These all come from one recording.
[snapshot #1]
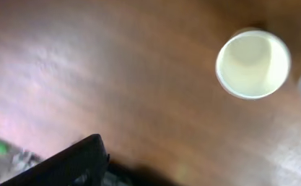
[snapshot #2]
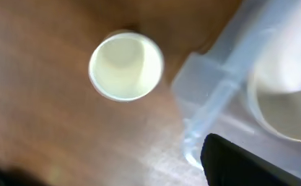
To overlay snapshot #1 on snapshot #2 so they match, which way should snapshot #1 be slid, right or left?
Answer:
left
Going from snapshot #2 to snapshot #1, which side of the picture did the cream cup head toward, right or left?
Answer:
right
